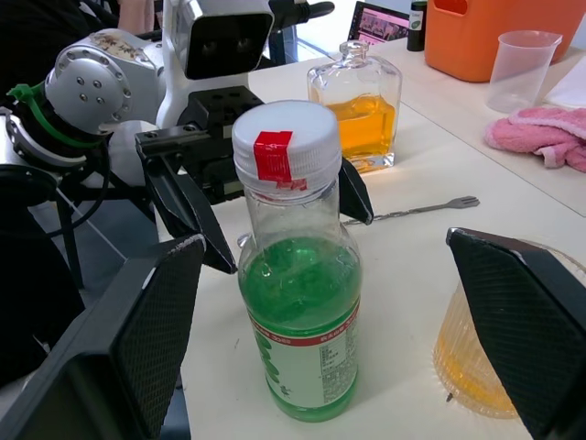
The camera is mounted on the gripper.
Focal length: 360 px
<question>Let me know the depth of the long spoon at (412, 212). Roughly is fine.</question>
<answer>0.38 m</answer>
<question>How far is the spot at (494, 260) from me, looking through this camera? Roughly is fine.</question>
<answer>0.08 m</answer>
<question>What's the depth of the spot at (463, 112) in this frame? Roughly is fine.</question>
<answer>0.53 m</answer>
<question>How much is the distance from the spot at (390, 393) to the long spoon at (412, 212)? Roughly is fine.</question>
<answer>0.19 m</answer>
